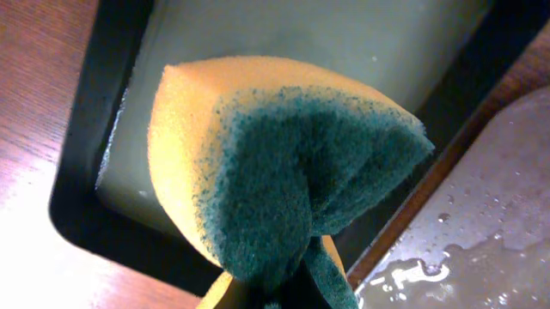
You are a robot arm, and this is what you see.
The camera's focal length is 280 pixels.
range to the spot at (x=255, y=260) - 68 mm
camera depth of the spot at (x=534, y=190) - 196 mm
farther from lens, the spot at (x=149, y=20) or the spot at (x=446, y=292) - The spot at (x=446, y=292)
